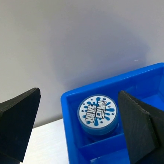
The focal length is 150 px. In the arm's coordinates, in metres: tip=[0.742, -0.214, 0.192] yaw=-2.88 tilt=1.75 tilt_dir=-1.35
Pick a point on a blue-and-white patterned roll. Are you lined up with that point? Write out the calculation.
Blue-and-white patterned roll: at (97, 113)
Where the gripper would land if lowered straight down: (91, 135)
Offset right in the picture ≈ 0.013 m
Offset up in the picture ≈ 0.028 m
Picture right, in the arm's axes = (cos(yaw), sin(yaw)) = (cos(-2.88), sin(-2.88)) = (-0.966, -0.259)
Picture up, in the arm's axes = (-sin(yaw), cos(yaw)) = (0.259, -0.966)
Move = offset right × picture right + offset up × picture up = 0.013 × (-0.966, -0.259) + 0.028 × (0.259, -0.966) = (-0.005, -0.030) m
Goal = tip + move = (0.742, -0.214) + (-0.005, -0.030) = (0.737, -0.244) m
Length of the move = √((-0.005)² + (-0.030)²) = 0.030 m
Lined up (within 0.02 m)? 0.030 ≥ 0.02, so no
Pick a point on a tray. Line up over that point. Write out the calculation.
Tray: at (113, 81)
Where the gripper would land if lowered straight down: (91, 135)
Offset right in the picture ≈ 0.044 m
Offset up in the picture ≈ 0.079 m
Picture right, in the arm's axes = (cos(yaw), sin(yaw)) = (cos(-2.88), sin(-2.88)) = (-0.966, -0.259)
Picture up, in the arm's axes = (-sin(yaw), cos(yaw)) = (0.259, -0.966)
Move = offset right × picture right + offset up × picture up = 0.044 × (-0.966, -0.259) + 0.079 × (0.259, -0.966) = (-0.022, -0.088) m
Goal = tip + move = (0.742, -0.214) + (-0.022, -0.088) = (0.720, -0.302) m
Length of the move = √((-0.022)² + (-0.088)²) = 0.091 m
Lined up before the move (within 0.02 m)? 0.091 ≥ 0.02, so no
